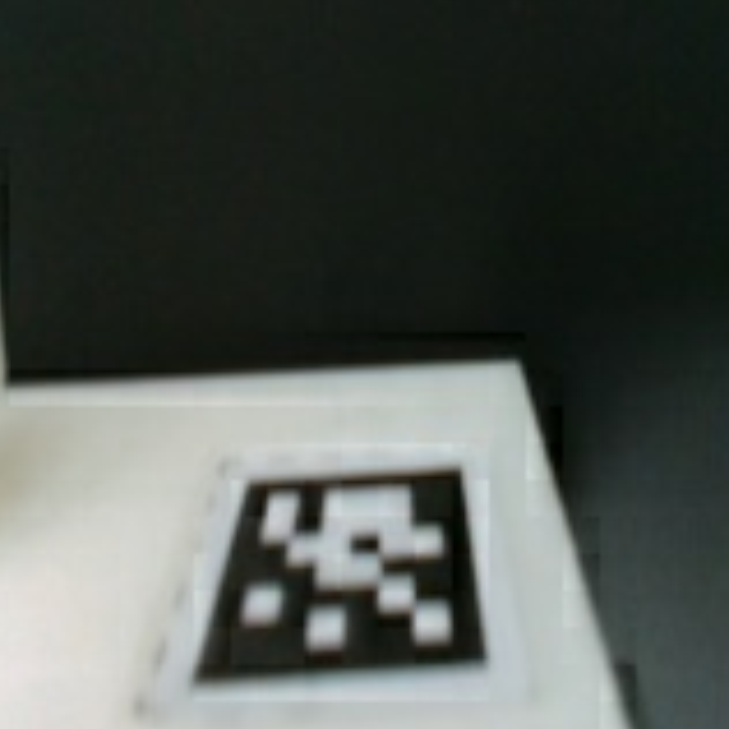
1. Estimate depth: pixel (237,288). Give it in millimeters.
roughly 89 millimeters
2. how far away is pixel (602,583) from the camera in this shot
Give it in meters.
roughly 0.094 meters
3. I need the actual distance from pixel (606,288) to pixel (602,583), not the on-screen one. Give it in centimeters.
roughly 2.3 centimeters
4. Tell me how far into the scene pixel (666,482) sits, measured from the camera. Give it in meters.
roughly 0.092 meters
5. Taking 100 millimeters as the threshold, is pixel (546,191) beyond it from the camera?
no
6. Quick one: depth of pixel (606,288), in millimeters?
roughly 88 millimeters
